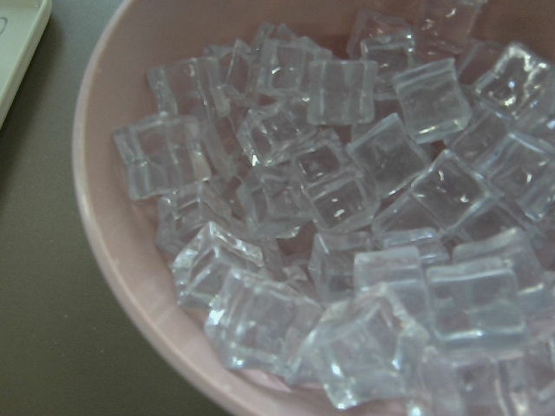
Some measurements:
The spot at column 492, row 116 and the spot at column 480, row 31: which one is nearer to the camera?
The spot at column 492, row 116
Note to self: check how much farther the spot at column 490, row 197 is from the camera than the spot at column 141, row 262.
2.6 cm
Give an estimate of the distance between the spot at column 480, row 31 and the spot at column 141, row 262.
17.3 cm
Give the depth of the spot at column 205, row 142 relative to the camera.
15.6 cm
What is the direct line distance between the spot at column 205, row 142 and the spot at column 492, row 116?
11.2 cm
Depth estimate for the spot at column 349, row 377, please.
10.2 cm
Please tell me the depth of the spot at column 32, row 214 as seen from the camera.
21.9 cm
